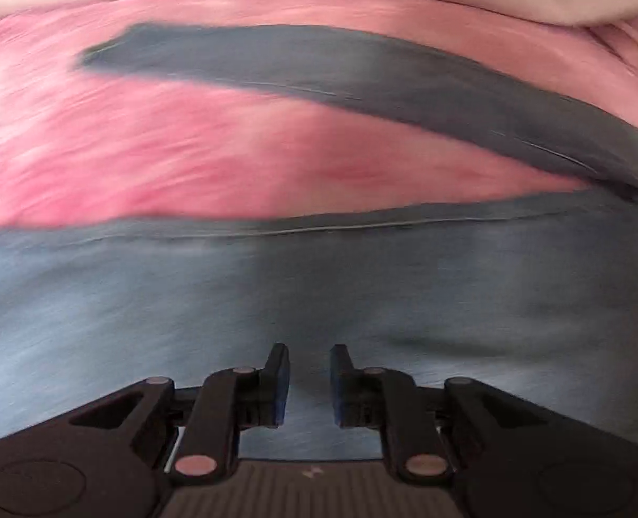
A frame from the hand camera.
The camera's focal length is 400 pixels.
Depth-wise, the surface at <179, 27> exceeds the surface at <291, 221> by 0.193 meters.
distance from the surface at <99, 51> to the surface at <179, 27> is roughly 0.113 meters
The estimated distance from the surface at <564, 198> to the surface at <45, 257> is 0.389 meters.
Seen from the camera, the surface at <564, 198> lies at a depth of 0.284 meters.
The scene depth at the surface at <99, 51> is 0.395 meters.
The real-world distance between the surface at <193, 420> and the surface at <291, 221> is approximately 0.182 meters.
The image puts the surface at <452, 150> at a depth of 0.321 meters.
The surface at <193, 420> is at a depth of 0.075 meters.
